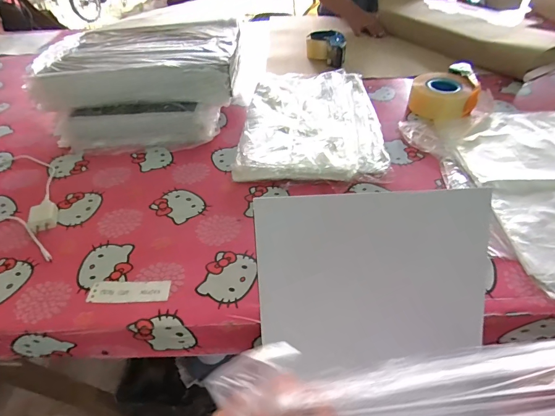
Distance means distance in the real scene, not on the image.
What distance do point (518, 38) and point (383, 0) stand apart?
44.6 centimetres

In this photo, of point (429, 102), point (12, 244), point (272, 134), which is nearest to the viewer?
point (12, 244)

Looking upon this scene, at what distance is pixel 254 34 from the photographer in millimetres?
1173

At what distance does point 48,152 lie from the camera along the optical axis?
2.281 ft

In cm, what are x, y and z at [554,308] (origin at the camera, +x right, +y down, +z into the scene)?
(33.7, 12.3, 42.1)

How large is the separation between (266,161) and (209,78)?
20.6cm

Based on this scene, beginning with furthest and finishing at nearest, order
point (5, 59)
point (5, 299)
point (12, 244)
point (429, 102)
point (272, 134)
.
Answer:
1. point (5, 59)
2. point (429, 102)
3. point (272, 134)
4. point (12, 244)
5. point (5, 299)

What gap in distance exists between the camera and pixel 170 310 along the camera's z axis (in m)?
0.44

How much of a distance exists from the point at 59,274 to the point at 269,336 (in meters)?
0.31

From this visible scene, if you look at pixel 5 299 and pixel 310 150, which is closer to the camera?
pixel 5 299

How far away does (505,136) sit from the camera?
2.188 ft

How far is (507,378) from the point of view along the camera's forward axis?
175 mm

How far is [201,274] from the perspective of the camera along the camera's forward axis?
1.565 feet

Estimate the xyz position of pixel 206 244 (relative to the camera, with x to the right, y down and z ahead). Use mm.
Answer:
(-106, 54, 518)

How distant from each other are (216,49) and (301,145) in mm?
287

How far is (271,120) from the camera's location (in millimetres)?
690

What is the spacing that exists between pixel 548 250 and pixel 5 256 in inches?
30.57

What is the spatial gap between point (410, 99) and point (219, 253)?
1.812ft

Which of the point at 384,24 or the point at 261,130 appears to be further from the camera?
the point at 384,24

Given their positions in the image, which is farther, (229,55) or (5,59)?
(5,59)

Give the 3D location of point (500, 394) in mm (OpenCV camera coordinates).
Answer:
(110, 92, 171)

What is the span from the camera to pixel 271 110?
2.359 ft

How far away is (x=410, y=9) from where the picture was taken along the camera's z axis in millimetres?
1183
